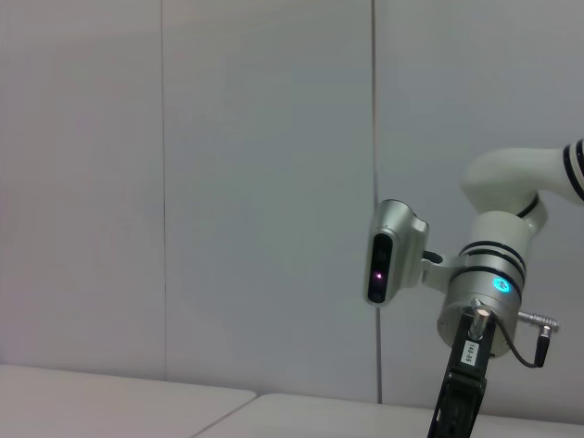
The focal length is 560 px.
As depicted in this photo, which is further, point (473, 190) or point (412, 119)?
point (412, 119)

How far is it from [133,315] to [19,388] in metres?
0.21

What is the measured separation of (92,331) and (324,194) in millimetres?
493

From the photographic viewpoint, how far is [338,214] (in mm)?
861

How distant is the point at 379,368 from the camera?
837 mm

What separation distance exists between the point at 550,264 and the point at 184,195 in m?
0.57

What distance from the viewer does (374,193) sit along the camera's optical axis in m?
0.84

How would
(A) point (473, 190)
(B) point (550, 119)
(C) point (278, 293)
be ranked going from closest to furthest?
(A) point (473, 190)
(B) point (550, 119)
(C) point (278, 293)

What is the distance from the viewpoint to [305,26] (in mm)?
884

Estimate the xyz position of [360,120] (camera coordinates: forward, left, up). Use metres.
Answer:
(0.849, -0.102, 0.148)

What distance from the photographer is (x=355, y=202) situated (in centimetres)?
85.1

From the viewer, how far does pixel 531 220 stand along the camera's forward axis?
561 millimetres

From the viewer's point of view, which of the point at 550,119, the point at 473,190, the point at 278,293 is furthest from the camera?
the point at 278,293

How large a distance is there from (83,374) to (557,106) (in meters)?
0.86

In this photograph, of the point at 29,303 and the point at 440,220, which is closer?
the point at 440,220

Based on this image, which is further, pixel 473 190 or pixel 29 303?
pixel 29 303

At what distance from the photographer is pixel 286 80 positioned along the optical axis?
35.19 inches

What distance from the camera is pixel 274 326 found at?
2.945 feet

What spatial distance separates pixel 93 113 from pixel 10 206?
24.5cm

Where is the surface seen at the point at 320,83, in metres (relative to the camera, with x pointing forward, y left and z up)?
(0.873, -0.044, 0.209)

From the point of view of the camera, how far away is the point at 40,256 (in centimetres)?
104.8

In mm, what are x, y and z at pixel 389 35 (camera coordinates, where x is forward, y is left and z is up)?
(826, -142, 266)

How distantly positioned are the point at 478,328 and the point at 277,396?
1.582 feet
